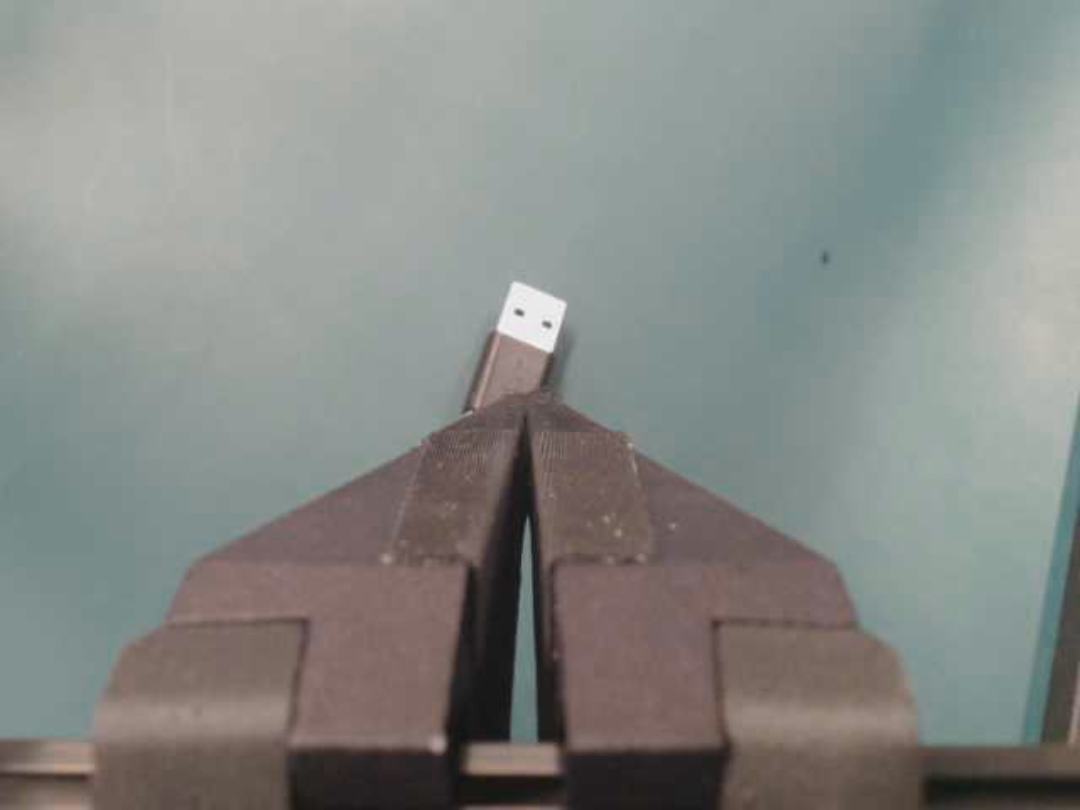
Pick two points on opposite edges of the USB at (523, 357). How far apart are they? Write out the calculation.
Physical size ≈ 1.0 cm
Opposite edges: (488, 344), (548, 367)
Apparent size = √((548 − 488)² + (367 − 344)²) = 64 px
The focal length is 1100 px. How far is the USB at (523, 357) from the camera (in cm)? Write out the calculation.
Distance = focal length × physical size / apparent size = 1100 × 1.0 / 64 = 17.2 cm
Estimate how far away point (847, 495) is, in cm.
20.1
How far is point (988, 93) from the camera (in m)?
0.215
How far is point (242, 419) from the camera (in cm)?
20.1
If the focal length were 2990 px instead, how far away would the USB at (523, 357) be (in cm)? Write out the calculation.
Distance = focal length × physical size / apparent size = 2990 × 1.0 / 64 = 46.7 cm
